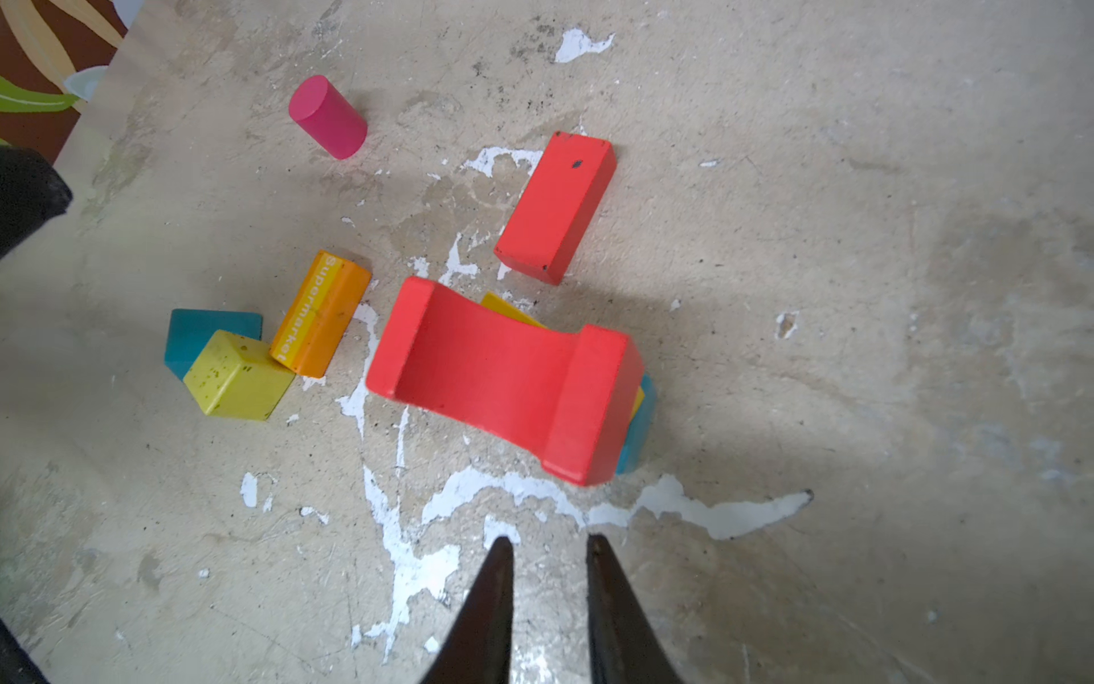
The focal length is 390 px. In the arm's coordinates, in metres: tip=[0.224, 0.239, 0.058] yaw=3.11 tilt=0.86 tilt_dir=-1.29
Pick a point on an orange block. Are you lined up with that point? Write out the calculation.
Orange block: pixel (322, 314)
Where the gripper would land if it went straight down: (588, 534)
Offset right in the image ~ -0.127 m
Offset up in the image ~ 0.092 m
Image right, in the arm's axes = (cos(yaw), sin(yaw)) = (cos(3.11), sin(3.11)) = (-1.000, 0.032)
Image up, in the arm's axes = (-sin(yaw), cos(yaw)) = (-0.032, -1.000)
Move = offset right * image right + offset up * image up = -0.127 * (-1.000, 0.032) + 0.092 * (-0.032, -1.000) = (0.124, -0.096) m
Target = tip + move = (0.224, 0.239) + (0.124, -0.096) = (0.348, 0.143) m
Length of the move = sqrt(0.124**2 + (-0.096)**2) = 0.157 m
Lined up (within 0.02 m)? 0.157 >= 0.02, so no
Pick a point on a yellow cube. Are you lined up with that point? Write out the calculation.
Yellow cube: pixel (237, 376)
Where the gripper would land if it went straight down: (588, 534)
Offset right in the image ~ -0.159 m
Offset up in the image ~ 0.062 m
Image right, in the arm's axes = (cos(yaw), sin(yaw)) = (cos(3.11), sin(3.11)) = (-1.000, 0.032)
Image up, in the arm's axes = (-sin(yaw), cos(yaw)) = (-0.032, -1.000)
Move = offset right * image right + offset up * image up = -0.159 * (-1.000, 0.032) + 0.062 * (-0.032, -1.000) = (0.157, -0.067) m
Target = tip + move = (0.224, 0.239) + (0.157, -0.067) = (0.381, 0.172) m
Length of the move = sqrt(0.157**2 + (-0.067)**2) = 0.171 m
Lined up (within 0.02 m)? 0.171 >= 0.02, so no
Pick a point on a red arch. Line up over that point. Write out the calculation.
Red arch: pixel (502, 378)
Where the gripper would land if it went straight down: (588, 534)
Offset right in the image ~ -0.005 m
Offset up in the image ~ 0.040 m
Image right, in the arm's axes = (cos(yaw), sin(yaw)) = (cos(3.11), sin(3.11)) = (-1.000, 0.032)
Image up, in the arm's axes = (-sin(yaw), cos(yaw)) = (-0.032, -1.000)
Move = offset right * image right + offset up * image up = -0.005 * (-1.000, 0.032) + 0.040 * (-0.032, -1.000) = (0.004, -0.040) m
Target = tip + move = (0.224, 0.239) + (0.004, -0.040) = (0.228, 0.199) m
Length of the move = sqrt(0.004**2 + (-0.040)**2) = 0.040 m
Lined up before moving (within 0.02 m)? 0.040 >= 0.02, so no
